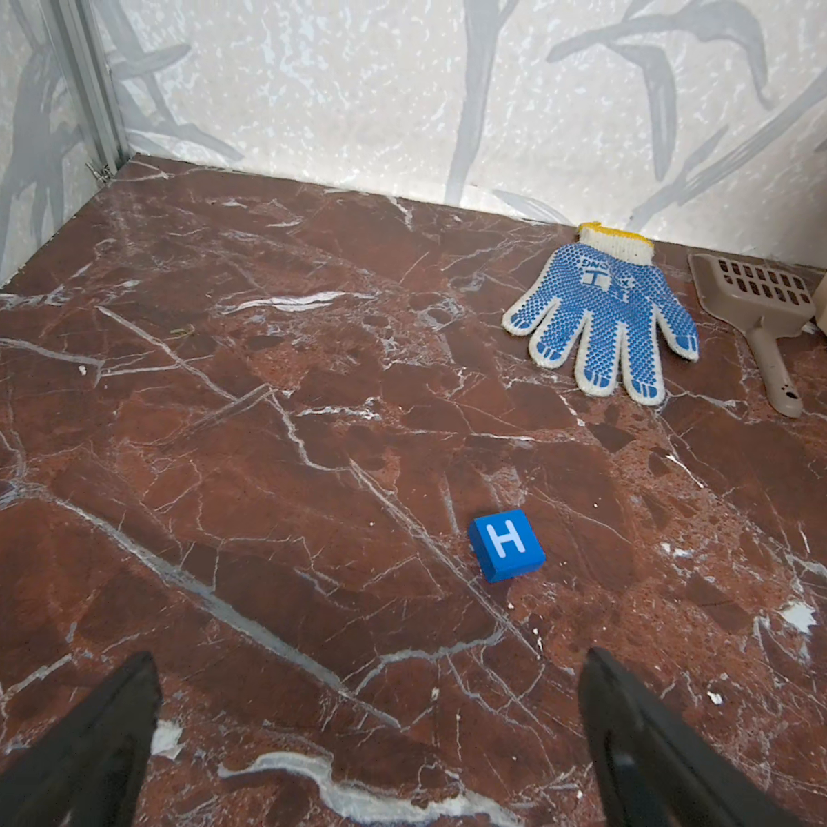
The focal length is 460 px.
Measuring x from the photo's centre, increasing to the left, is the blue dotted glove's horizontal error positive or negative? Negative.
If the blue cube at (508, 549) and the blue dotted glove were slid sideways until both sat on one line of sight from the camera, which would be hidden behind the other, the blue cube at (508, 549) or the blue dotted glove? The blue dotted glove.
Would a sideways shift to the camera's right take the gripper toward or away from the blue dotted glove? Toward.
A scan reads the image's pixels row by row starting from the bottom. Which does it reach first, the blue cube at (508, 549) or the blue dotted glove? The blue cube.
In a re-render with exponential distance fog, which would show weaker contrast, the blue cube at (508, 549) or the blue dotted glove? The blue dotted glove.
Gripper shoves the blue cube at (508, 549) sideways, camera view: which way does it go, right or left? Right.
